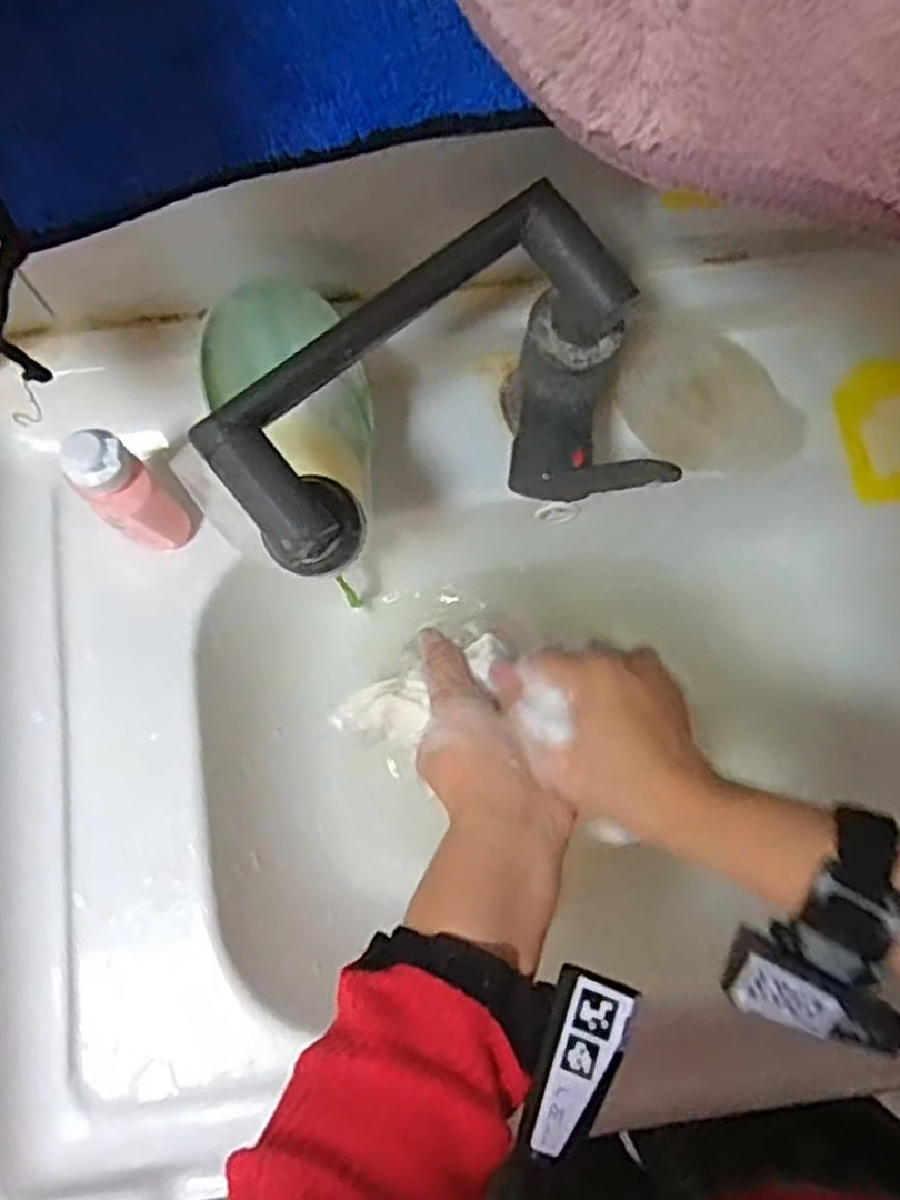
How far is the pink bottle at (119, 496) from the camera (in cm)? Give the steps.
Endpoints: (68, 436), (180, 548)
Physical size ≈ 8.5 cm
Size in the image = √((180 − 68)² + (548 − 436)²) = 158 px
Focal length ≈ 860 px
Depth = focal length × physical size ÷ size in the image = 860 × 8.5 ÷ 158 = 46.3 cm
